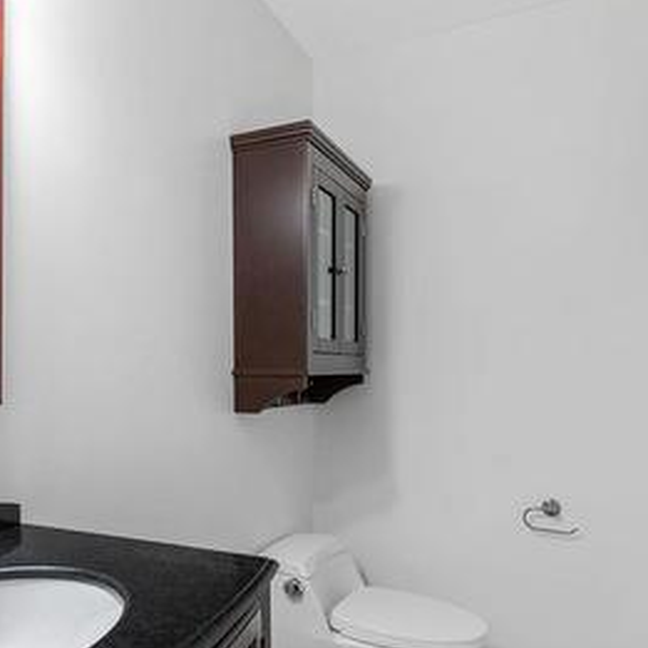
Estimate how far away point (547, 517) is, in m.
1.973
